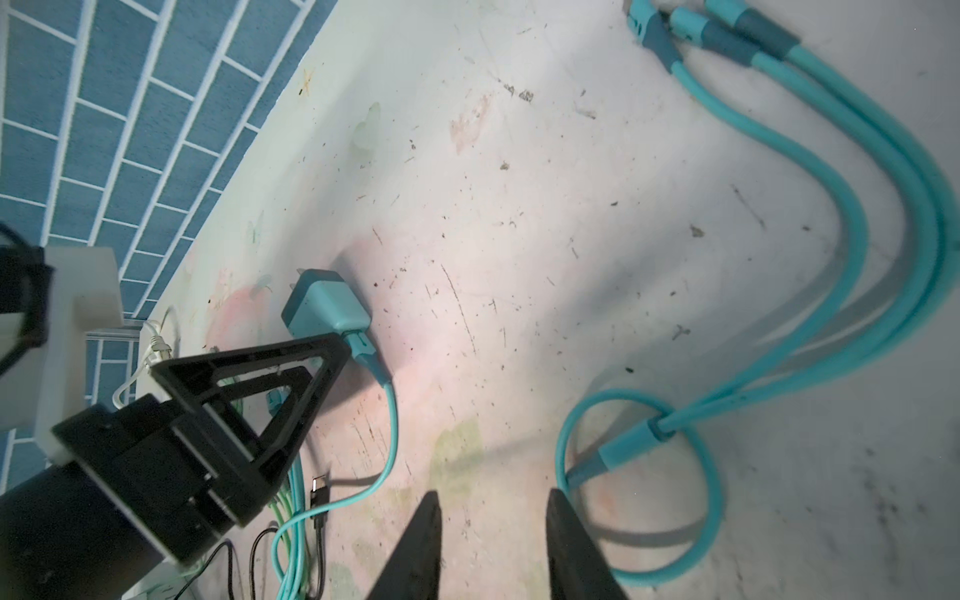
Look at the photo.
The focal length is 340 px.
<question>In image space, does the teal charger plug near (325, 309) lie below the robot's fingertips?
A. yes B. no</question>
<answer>B</answer>
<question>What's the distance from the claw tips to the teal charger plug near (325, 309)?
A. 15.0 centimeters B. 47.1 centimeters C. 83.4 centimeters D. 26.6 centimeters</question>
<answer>A</answer>
